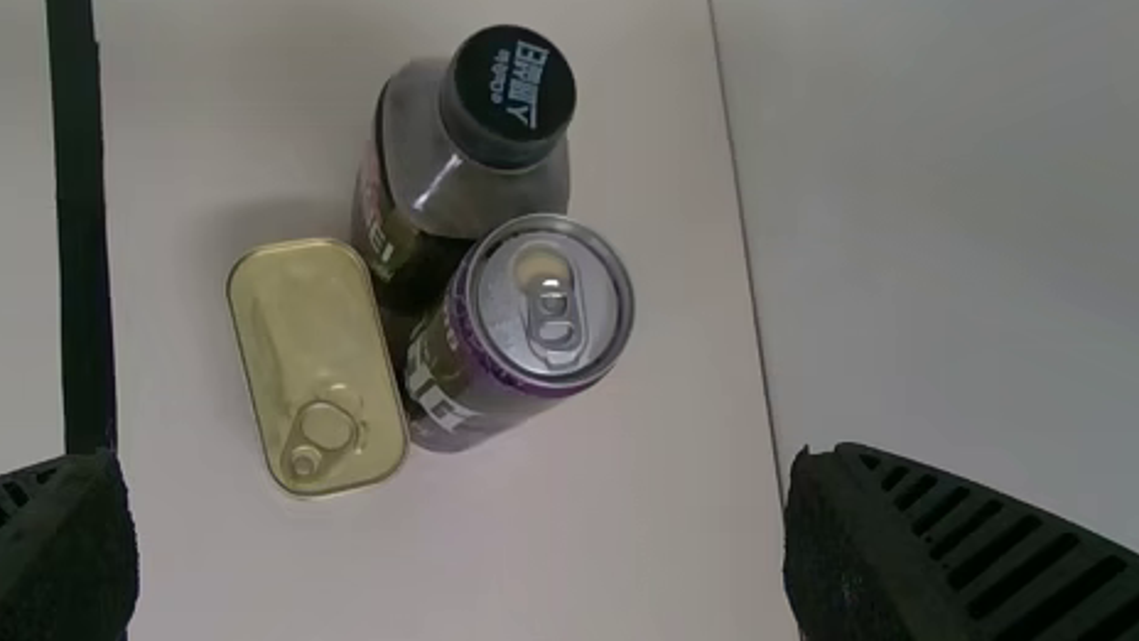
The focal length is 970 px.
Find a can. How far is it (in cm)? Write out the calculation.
Location: (531, 322)
Opposite edges: (469, 253), (545, 408)
Apparent size = sqrt((545 - 469)^2 + (408 - 253)^2) = 173 px
Physical size: about 5.2 cm
Depth = focal length * physical size / apparent size = 970 * 5.2 / 173 = 29.2 cm
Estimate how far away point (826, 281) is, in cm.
44.4
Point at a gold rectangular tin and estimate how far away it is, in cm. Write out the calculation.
Location: (300, 298)
Opposite edges: (286, 243), (348, 489)
Apparent size = sqrt((348 - 286)^2 + (489 - 243)^2) = 254 px
Physical size: about 9.9 cm
Depth = focal length * physical size / apparent size = 970 * 9.9 / 254 = 37.8 cm
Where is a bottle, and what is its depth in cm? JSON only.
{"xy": [465, 155], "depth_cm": 30.0}
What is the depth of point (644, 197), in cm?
48.4
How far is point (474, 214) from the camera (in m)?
0.32
